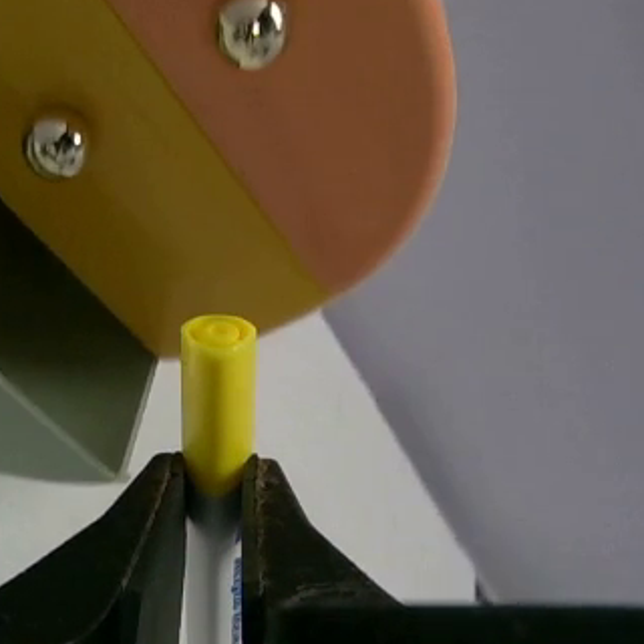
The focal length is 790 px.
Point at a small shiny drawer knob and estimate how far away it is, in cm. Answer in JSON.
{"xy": [252, 19], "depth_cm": 21.1}
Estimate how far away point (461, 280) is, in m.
0.722
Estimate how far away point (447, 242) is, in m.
0.702
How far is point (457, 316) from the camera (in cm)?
74.8
